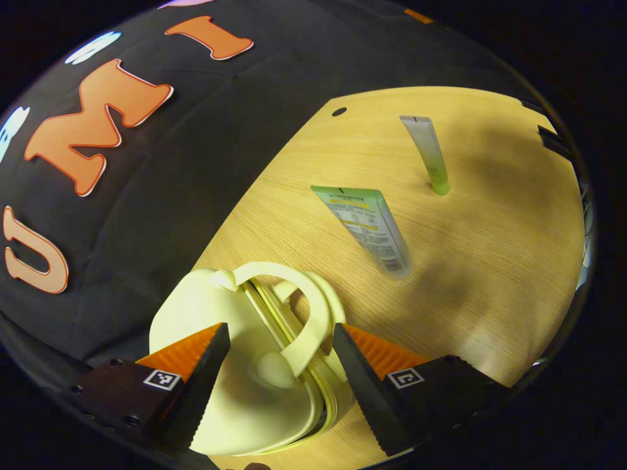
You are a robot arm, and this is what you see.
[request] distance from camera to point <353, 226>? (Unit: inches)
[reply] 6.9 in from the camera.
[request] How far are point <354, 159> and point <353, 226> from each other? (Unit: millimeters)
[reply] 270 mm
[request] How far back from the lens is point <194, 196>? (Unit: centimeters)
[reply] 52.0 cm or so.
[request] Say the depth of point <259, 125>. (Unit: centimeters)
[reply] It's about 52.4 cm away.
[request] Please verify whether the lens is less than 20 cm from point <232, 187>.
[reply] no
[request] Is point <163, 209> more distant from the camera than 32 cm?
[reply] yes
